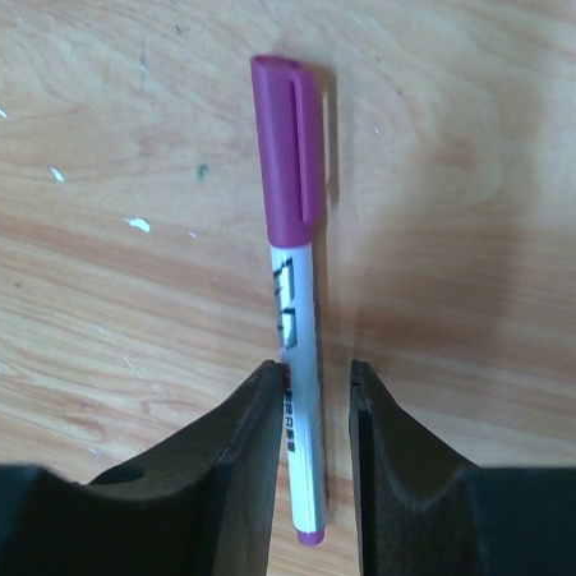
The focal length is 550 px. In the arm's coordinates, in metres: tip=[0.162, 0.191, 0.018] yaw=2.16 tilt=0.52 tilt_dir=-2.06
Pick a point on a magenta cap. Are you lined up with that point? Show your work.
Magenta cap: pixel (285, 88)
Going straight down, the gripper lands at: (316, 375)
Error right in the picture: about -0.004 m
Error up in the picture: about 0.074 m
Picture right, in the arm's axes = (cos(yaw), sin(yaw)) = (cos(2.16), sin(2.16)) = (-0.556, 0.831)
Picture up, in the arm's axes = (-sin(yaw), cos(yaw)) = (-0.831, -0.556)
Move = error right * picture right + error up * picture up = -0.004 * (-0.556, 0.831) + 0.074 * (-0.831, -0.556) = (-0.059, -0.044) m
Goal = tip + move = (0.162, 0.191) + (-0.059, -0.044) = (0.103, 0.147) m
Length of the move = sqrt((-0.059)^2 + (-0.044)^2) = 0.074 m
Lined up (within 0.02 m)? 0.074 >= 0.02, so no
